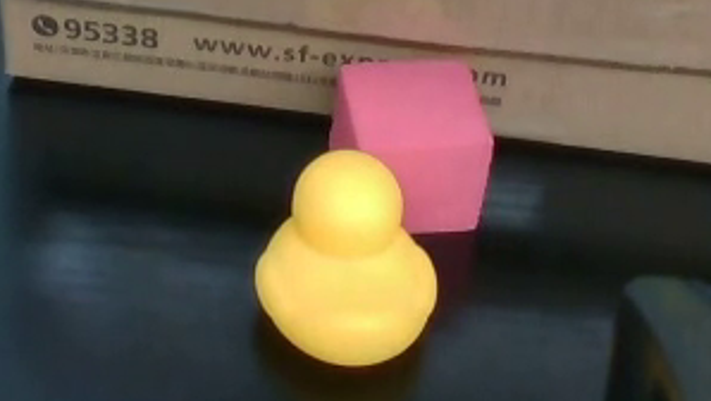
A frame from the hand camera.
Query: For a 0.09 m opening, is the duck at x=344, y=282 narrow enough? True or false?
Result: True.
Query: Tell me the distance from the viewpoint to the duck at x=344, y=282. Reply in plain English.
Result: The duck at x=344, y=282 appears at a camera distance of 365 mm.
